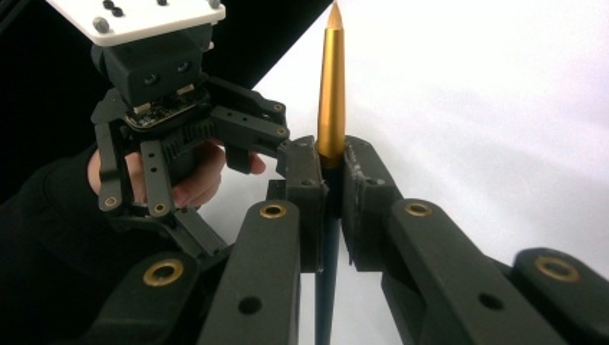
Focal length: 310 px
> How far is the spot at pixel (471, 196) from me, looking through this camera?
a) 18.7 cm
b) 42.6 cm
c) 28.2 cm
a
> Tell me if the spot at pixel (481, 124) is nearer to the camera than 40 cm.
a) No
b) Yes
b
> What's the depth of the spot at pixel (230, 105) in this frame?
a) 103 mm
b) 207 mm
b
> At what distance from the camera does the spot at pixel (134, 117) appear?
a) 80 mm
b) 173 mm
b
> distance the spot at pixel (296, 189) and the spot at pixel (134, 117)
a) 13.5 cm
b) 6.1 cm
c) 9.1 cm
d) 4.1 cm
a
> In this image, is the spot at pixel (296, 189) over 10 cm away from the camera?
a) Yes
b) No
b
